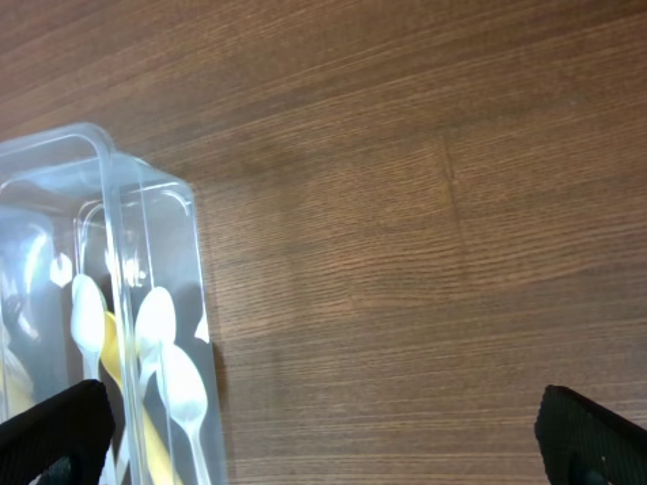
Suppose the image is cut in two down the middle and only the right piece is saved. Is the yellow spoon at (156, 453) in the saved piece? no
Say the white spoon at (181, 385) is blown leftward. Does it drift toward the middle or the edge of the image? the edge
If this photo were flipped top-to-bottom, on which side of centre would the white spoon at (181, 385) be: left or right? left
